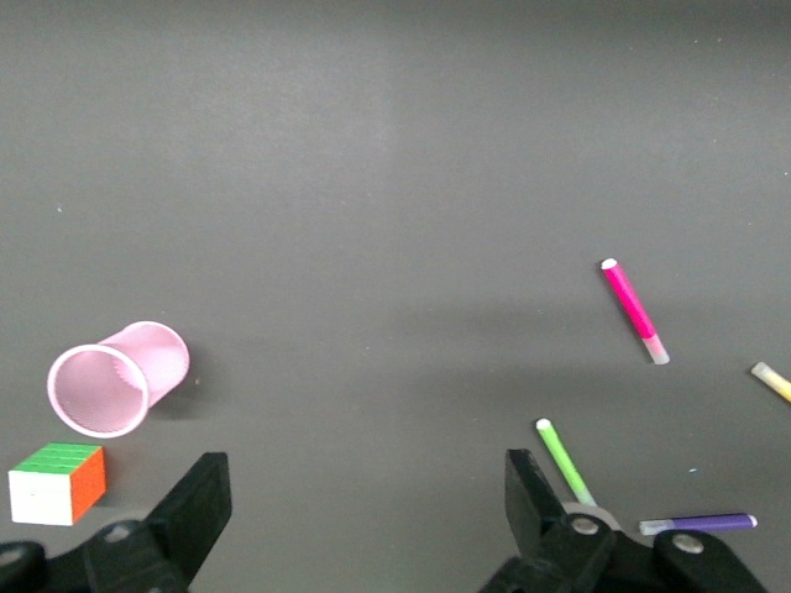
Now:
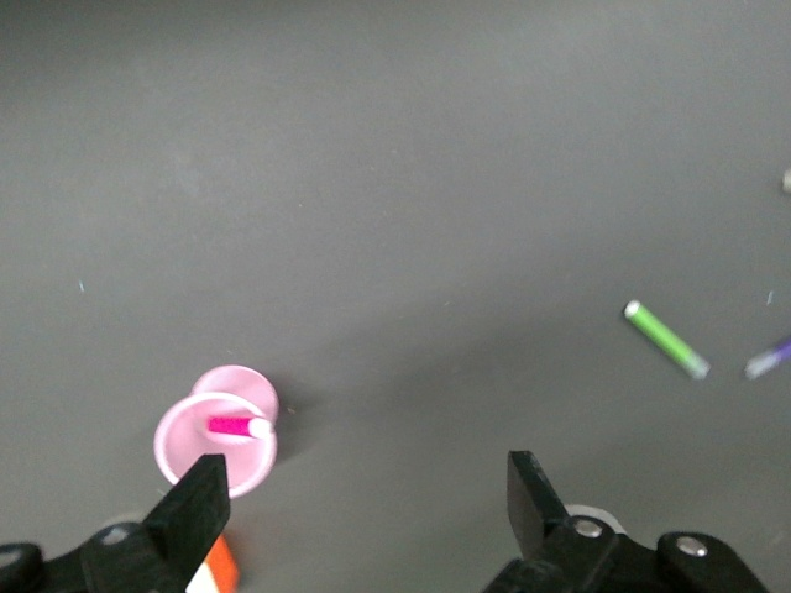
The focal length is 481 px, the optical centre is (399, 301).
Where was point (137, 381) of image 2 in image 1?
[78, 304]
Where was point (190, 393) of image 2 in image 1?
[117, 332]
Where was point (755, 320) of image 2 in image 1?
[668, 481]
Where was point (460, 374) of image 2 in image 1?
[356, 413]
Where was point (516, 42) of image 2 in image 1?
[524, 132]
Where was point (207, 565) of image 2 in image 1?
[70, 480]
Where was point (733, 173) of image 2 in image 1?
[703, 335]
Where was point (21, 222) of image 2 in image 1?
[26, 138]
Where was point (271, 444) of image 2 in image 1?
[144, 409]
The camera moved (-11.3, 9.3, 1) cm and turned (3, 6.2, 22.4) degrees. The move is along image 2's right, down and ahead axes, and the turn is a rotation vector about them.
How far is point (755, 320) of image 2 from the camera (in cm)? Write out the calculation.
In image 1: (668, 481)
Lens distortion: small
Corrected for the turn = (668, 481) rotated by (-3, -6.2, -22.4) degrees = (657, 396)
Shift in x = 657 - 755 = -98 px
Pixels from centre = 657 - 399 = 258 px
Depth = (focal length * move right - pixels from centre * move ahead) / shift = (481 * (-11.3) - 258 * 1) / (-98) = (-5435.3 - 258) / (-98) = -5693.3 / (-98) = 58.1 cm
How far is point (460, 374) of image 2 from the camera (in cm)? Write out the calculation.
In image 1: (356, 413)
Lens distortion: small
Corrected for the turn = (356, 413) rotated by (-3, -6.2, -22.4) degrees = (356, 459)
Shift in x = 356 - 460 = -104 px
Pixels from centre = 356 - 399 = -43 px
Depth = (focal length * move right - pixels from centre * move ahead) / shift = (481 * (-11.3) - (-43) * 1) / (-104) = (-5435.3 - (-43)) / (-104) = -5392.3 / (-104) = 51.8 cm
